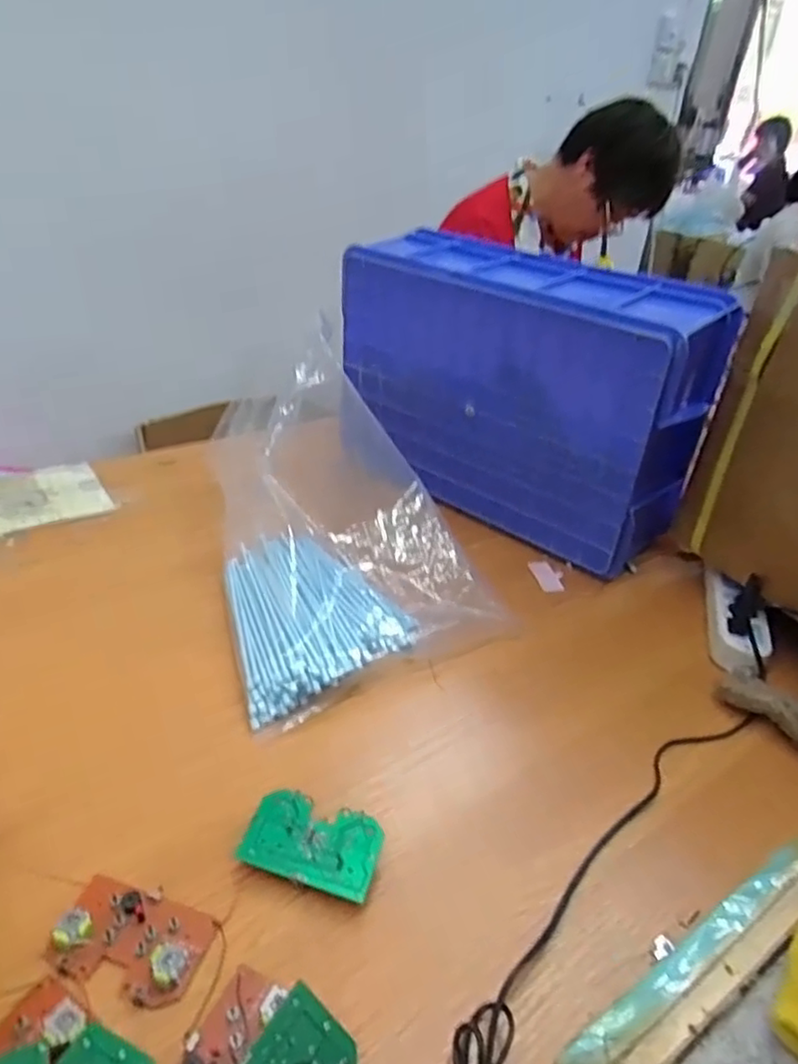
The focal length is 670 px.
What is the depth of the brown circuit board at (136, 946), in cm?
40.4
